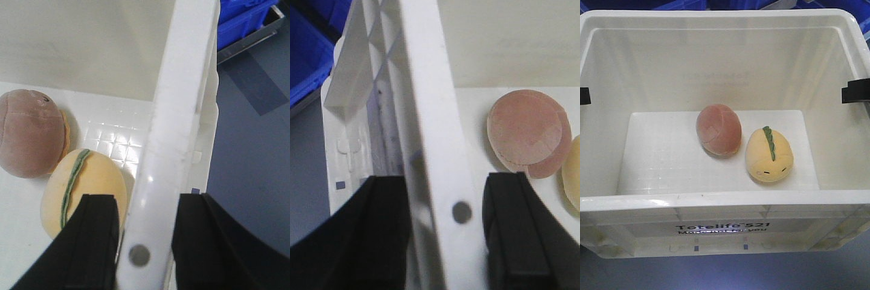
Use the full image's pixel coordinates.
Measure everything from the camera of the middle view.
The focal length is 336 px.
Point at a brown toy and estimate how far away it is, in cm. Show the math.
Pixel: (526, 129)
Opposite edges: (487, 119), (570, 145)
Apparent size = √((570 - 487)² + (145 - 119)²) = 87 px
Real size ≈ 8.0 cm
Distance from the camera = focal length × real size / apparent size = 336 × 8.0 / 87 = 30.9 cm
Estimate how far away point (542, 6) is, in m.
0.251
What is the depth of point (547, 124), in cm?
32.0
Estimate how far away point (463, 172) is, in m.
0.089
